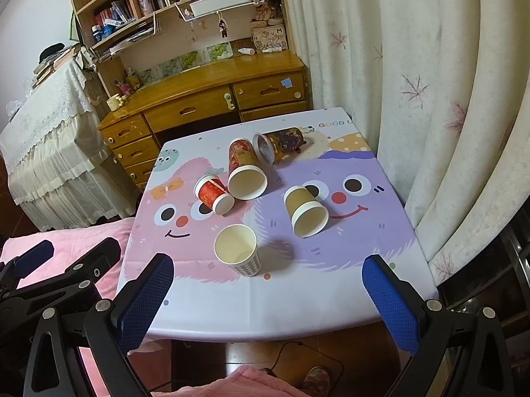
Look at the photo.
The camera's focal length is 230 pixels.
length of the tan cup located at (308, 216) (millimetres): 131
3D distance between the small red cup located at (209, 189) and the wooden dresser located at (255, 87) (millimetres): 992
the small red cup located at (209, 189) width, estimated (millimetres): 77
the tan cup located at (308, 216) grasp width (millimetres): 85
